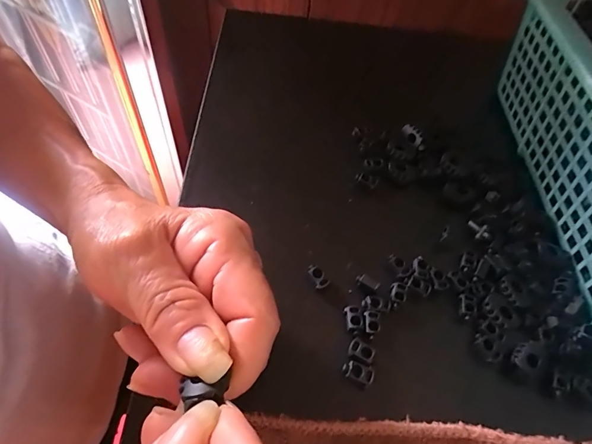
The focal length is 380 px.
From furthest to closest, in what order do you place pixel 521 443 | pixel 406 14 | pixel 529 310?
pixel 406 14 > pixel 529 310 > pixel 521 443

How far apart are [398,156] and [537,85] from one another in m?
0.10

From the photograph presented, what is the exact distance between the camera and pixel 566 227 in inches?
9.38

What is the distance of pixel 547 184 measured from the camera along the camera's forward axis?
10.02 inches

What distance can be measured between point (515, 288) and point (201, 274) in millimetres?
186

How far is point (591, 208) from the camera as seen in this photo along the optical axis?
21.1cm

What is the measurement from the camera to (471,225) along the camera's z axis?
0.25 metres

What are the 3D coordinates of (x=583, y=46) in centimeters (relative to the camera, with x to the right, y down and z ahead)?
(15.2, -9.3, 19.8)

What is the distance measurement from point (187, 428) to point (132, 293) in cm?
5.1

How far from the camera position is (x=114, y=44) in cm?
52.4

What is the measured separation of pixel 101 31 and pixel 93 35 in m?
0.03

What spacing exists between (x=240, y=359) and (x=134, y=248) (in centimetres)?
5.6

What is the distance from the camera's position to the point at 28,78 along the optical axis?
27.7cm

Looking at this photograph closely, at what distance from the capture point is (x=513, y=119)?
296 mm

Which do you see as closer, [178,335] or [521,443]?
[178,335]

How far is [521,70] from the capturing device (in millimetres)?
276

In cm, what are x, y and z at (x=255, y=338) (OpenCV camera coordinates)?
(-1.5, 4.2, 13.6)

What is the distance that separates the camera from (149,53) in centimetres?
49.3

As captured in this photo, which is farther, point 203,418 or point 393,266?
point 393,266

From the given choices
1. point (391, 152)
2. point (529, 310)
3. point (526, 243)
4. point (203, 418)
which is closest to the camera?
point (203, 418)

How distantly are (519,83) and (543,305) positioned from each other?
167mm

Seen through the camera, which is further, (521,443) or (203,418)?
(521,443)

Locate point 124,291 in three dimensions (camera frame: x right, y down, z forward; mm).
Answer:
(-62, 25, 137)
